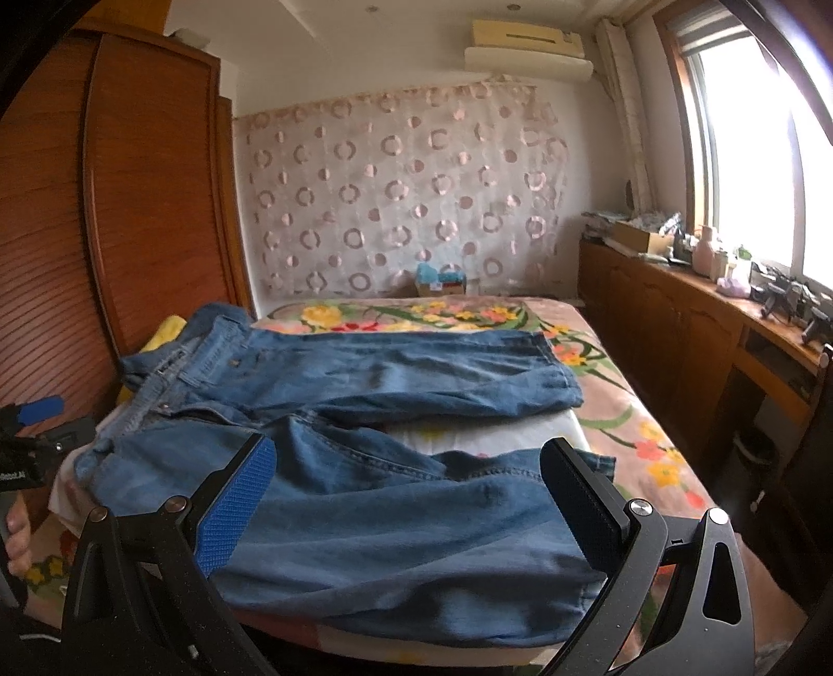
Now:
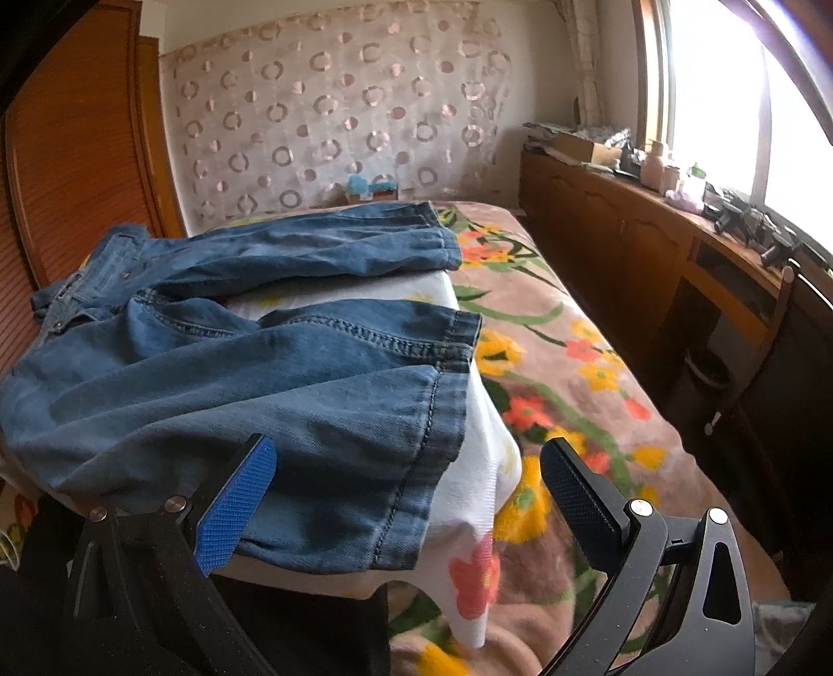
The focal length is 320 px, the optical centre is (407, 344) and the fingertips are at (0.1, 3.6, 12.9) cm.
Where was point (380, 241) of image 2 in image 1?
[520, 381]
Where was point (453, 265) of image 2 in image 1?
[578, 404]
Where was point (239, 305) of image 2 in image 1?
[401, 433]
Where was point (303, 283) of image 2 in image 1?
[463, 420]
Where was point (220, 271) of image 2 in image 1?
[386, 403]
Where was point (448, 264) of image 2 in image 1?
[575, 404]
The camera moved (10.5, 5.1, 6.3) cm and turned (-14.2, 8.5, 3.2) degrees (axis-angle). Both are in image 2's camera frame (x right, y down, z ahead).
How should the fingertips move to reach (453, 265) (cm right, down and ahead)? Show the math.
In image 1: (578, 404)
Lens distortion: too large to triangulate
Depth by eye ≈ 30.5 cm
Right of the camera ≈ 4.5 cm
Down from the camera ≈ -7.8 cm
Offset = (right, down, depth) - fingertips = (4.5, -7.8, 30.5) - (0.1, 3.6, 12.9) = (4.4, -11.4, 17.6) cm
If I closed now, would that point be between the fingertips? no
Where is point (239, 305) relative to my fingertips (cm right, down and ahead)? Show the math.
In image 1: (401, 433)
Lens distortion: too large to triangulate
Depth by eye ≈ 26.9 cm
Right of the camera ≈ -15.8 cm
Down from the camera ≈ -3.7 cm
Offset = (right, down, depth) - fingertips = (-15.8, -3.7, 26.9) - (0.1, 3.6, 12.9) = (-15.9, -7.3, 14.0) cm
If I closed now, would that point be between the fingertips? no
